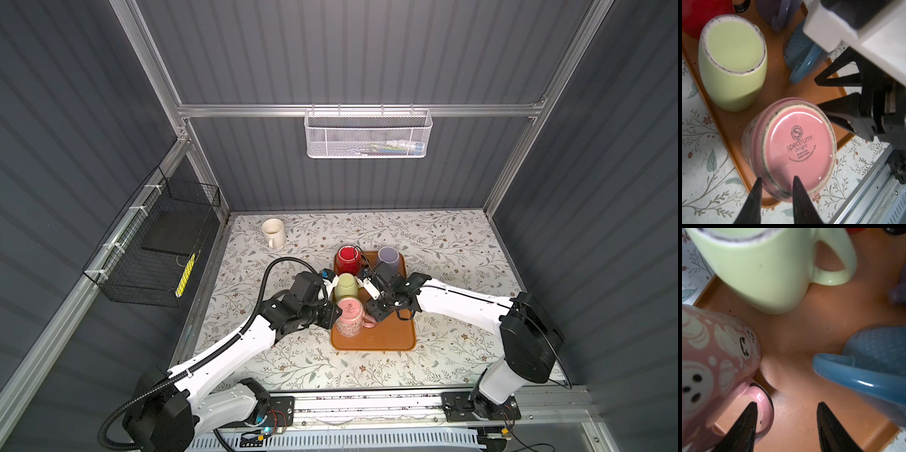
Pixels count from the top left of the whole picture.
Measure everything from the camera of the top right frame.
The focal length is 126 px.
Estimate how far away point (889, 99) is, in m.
0.096
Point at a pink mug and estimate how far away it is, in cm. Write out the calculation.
Location: (791, 147)
Endpoints: (755, 176), (830, 124)
Size in pixels = √((830 − 755)² + (176 − 124)²) = 91 px
Actual size ≈ 7.8 cm
Depth = focal length × actual size ÷ size in pixels = 126 × 7.8 ÷ 91 = 10.8 cm
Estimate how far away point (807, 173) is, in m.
0.107
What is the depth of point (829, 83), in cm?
18.6
